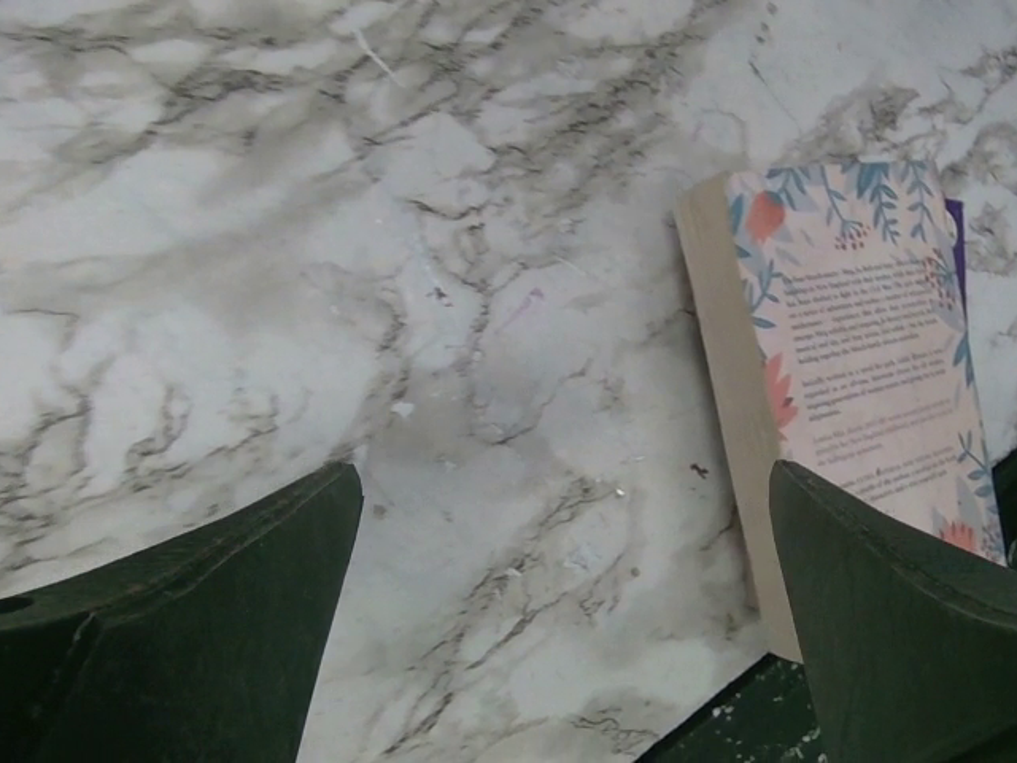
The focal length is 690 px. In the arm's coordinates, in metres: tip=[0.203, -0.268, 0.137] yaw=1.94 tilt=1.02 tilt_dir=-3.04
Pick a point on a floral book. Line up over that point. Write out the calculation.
Floral book: at (825, 269)
Going straight down, the gripper lands at: (440, 467)
Gap right in the image ≈ 0.144 m
Gap up in the image ≈ 0.081 m
Image right, in the arm's axes = (cos(yaw), sin(yaw)) = (cos(1.94), sin(1.94)) = (-0.361, 0.933)
Image up, in the arm's axes = (-sin(yaw), cos(yaw)) = (-0.933, -0.361)
Move = gap right · image right + gap up · image up = 0.144 · (-0.361, 0.933) + 0.081 · (-0.933, -0.361) = (-0.128, 0.105) m
Target = tip + move = (0.203, -0.268) + (-0.128, 0.105) = (0.075, -0.163) m
Distance to move = √((-0.128)² + 0.105²) = 0.166 m
Lined up before moving (within 0.02 m)? 0.166 ≥ 0.02, so no
